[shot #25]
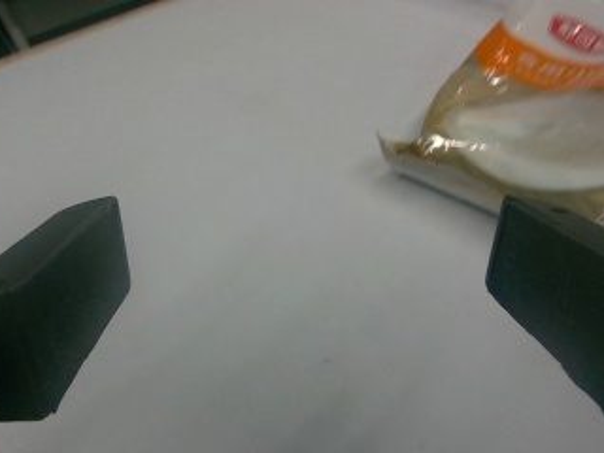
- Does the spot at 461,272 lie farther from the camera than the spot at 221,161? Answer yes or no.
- no
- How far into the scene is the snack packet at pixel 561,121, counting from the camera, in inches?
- 8.0 inches
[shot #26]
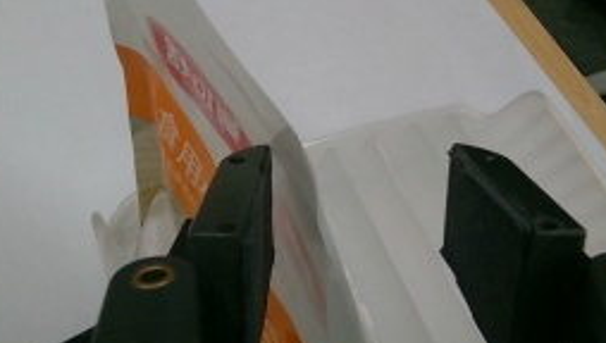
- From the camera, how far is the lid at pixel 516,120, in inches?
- 11.7 inches
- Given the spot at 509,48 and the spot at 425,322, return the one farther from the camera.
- the spot at 509,48
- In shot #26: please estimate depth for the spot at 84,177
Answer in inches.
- 11.3 inches
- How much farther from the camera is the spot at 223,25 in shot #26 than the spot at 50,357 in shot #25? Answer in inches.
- 11.6 inches
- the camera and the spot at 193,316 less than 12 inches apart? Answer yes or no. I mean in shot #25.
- yes
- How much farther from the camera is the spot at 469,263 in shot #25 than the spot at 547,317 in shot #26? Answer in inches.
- 4.4 inches
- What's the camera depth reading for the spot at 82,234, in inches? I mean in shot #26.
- 10.8 inches
